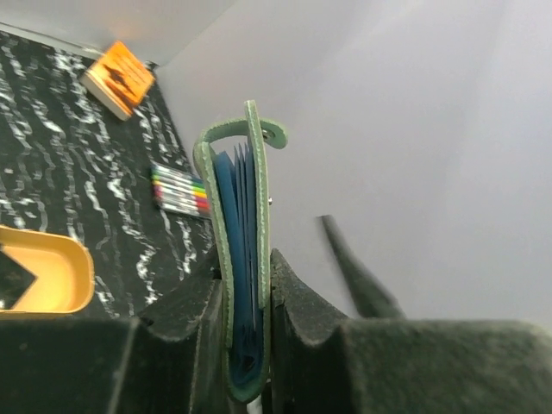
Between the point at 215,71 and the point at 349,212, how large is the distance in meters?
0.44

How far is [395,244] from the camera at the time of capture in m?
0.70

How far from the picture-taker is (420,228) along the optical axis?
0.68 metres

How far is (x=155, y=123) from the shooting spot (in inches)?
32.05

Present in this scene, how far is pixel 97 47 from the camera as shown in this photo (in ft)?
2.48

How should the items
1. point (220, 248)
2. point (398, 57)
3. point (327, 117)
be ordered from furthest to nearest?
point (327, 117) → point (398, 57) → point (220, 248)

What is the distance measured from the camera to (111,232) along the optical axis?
0.59 meters

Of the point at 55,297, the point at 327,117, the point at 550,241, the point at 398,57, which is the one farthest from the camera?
the point at 327,117

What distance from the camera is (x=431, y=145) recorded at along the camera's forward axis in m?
0.67

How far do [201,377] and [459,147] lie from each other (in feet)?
2.25

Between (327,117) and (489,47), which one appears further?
(327,117)

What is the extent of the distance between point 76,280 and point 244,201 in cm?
46.8

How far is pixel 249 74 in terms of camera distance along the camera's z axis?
31.87 inches

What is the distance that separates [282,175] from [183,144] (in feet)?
0.86

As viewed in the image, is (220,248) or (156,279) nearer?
(220,248)

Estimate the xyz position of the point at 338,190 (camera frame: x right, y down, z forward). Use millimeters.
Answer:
(122, -33, 740)

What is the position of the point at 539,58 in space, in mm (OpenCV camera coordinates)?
(403, -228, 592)

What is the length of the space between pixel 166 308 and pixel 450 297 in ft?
2.24

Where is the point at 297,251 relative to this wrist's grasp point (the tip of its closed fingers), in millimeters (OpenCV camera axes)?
(55, 74, 637)

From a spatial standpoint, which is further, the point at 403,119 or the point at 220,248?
the point at 403,119

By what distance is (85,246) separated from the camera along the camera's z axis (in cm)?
53.9

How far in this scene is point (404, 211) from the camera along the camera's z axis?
691mm

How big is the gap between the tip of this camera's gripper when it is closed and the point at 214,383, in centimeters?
7.9

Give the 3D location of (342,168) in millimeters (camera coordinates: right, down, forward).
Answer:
(129, -74, 733)

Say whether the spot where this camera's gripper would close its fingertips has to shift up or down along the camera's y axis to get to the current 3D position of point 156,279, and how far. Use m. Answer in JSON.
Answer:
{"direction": "down", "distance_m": 0.104}

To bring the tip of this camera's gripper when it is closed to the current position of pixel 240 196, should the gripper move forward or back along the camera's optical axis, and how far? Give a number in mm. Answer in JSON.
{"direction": "back", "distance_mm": 36}

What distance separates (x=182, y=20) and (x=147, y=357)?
0.90 meters
